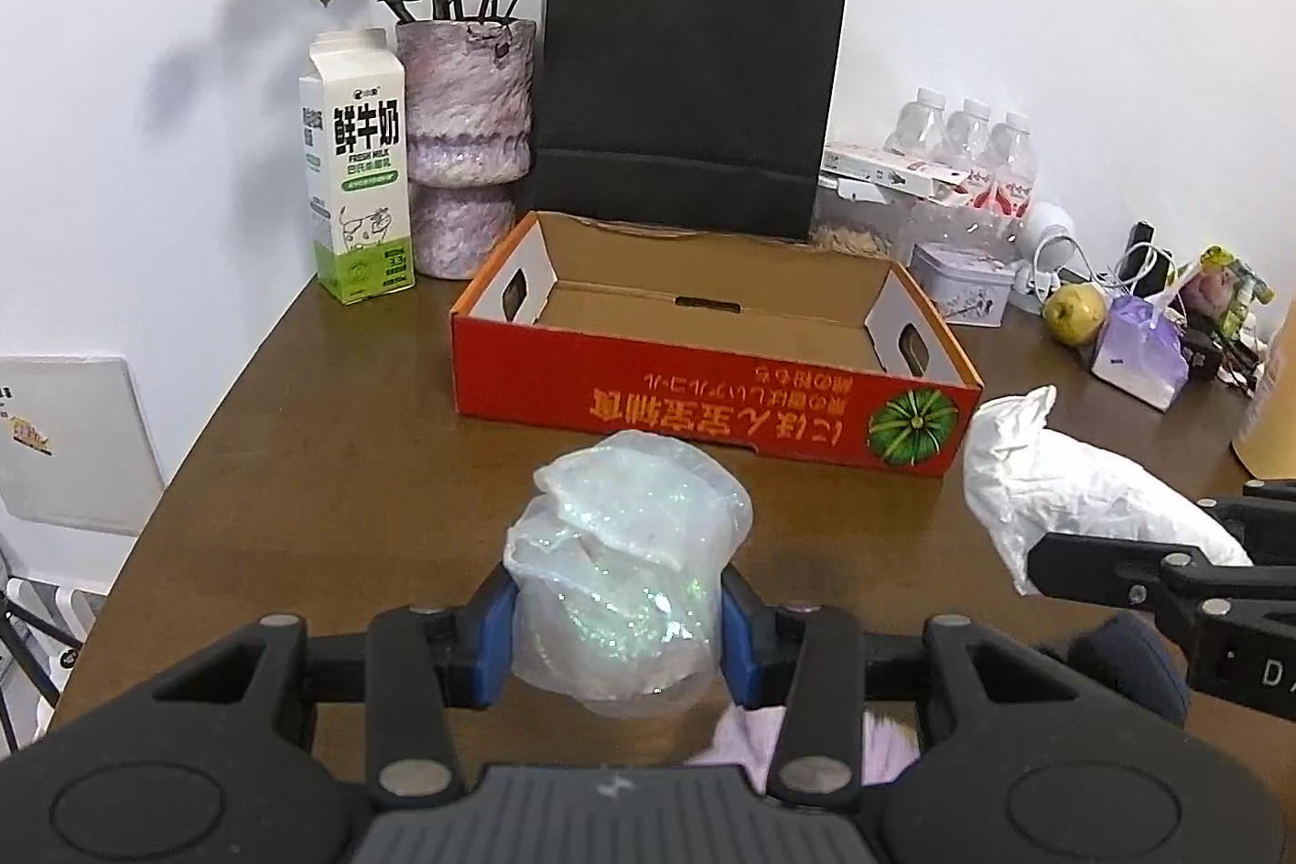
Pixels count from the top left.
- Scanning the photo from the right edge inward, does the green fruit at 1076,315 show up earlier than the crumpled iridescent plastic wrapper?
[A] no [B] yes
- [B]
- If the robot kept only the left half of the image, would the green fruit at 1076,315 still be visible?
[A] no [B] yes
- [A]
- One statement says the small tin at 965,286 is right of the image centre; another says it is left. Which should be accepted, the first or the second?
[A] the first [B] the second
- [A]
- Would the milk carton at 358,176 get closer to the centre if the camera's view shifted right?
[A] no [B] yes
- [A]
